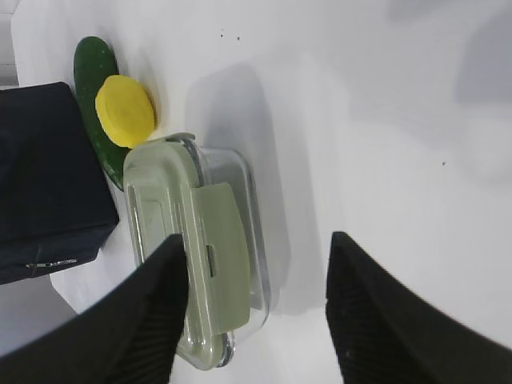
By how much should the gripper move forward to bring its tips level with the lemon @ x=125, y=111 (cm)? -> In the pointing direction, the distance still to close between the jaws and the lemon @ x=125, y=111 is 23.5 cm.
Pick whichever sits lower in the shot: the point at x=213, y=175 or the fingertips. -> The fingertips are lower in the shot.
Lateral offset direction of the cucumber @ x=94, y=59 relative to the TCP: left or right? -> For alignment with the cucumber @ x=94, y=59, the direction of travel is left.
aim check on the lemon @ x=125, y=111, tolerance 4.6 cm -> no
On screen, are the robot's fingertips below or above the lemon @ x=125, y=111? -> In the camera image, the robot's fingertips are below the lemon @ x=125, y=111.
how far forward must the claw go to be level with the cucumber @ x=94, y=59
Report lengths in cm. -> The forward distance from the fingertips along the gripper's axis to the cucumber @ x=94, y=59 is 31.6 cm.
